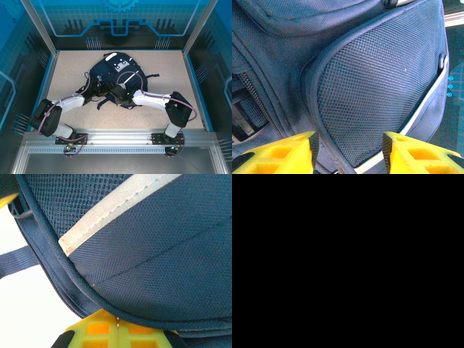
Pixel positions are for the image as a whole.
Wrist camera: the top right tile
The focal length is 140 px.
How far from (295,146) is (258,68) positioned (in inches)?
2.23

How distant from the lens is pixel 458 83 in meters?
0.61

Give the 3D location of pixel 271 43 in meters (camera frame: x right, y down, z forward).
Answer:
(-0.051, -0.029, 0.094)

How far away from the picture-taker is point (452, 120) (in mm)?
605

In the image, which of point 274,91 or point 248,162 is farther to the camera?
point 274,91

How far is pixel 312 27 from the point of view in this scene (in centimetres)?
10.0

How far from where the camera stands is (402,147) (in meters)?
0.07

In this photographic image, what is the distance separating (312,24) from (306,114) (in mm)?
69

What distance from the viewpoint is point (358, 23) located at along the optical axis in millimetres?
122

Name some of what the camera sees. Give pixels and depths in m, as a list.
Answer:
- navy backpack (275, 54): 0.098 m

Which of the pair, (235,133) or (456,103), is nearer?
(235,133)

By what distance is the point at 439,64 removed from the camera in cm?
18.8

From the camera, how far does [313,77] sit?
0.10 metres

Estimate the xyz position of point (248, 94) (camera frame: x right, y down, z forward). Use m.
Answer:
(-0.071, 0.005, 0.100)

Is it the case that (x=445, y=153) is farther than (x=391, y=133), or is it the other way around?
(x=391, y=133)

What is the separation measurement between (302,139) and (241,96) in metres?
0.06

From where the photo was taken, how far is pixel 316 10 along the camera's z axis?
0.327 ft

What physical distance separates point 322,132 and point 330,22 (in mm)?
81
